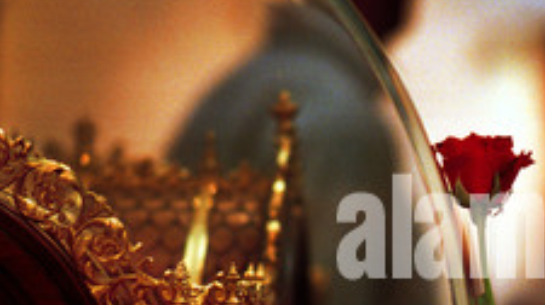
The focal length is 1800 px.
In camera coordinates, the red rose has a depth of 1.30 metres.
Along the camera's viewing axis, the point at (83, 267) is 1.36 metres out.
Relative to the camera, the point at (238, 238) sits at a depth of 1.90 metres.
